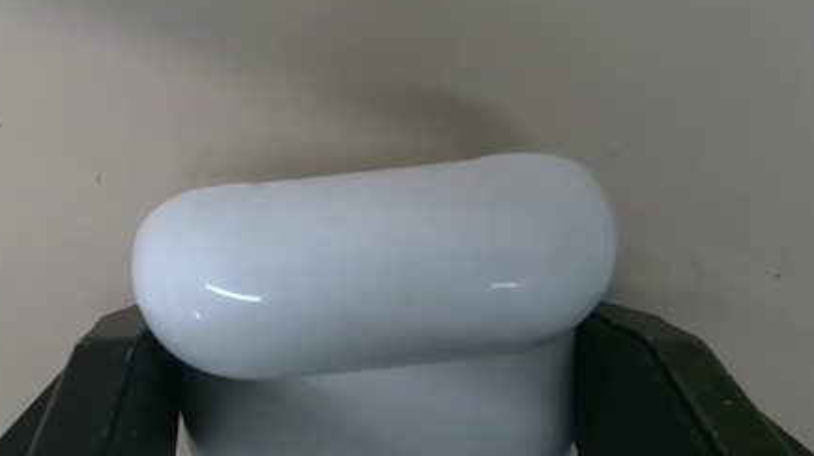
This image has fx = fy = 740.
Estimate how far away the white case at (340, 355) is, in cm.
8.4
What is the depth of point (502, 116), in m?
0.094
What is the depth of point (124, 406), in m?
0.071
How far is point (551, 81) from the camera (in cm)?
9.2
